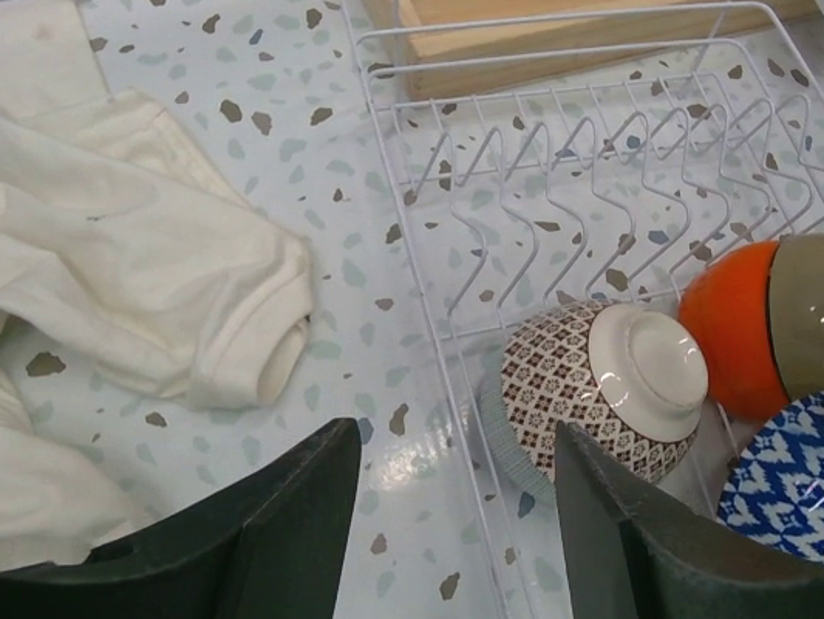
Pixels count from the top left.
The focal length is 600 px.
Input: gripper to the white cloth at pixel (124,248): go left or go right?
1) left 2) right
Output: 1
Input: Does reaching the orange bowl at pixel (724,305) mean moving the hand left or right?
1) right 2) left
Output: 1
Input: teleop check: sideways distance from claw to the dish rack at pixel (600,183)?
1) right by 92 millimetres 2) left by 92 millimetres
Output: 1
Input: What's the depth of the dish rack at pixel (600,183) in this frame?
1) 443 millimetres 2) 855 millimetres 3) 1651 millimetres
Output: 1
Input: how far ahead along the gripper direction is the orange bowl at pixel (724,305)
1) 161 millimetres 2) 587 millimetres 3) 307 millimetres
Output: 1
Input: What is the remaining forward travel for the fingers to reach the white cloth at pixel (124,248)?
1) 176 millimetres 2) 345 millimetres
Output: 1
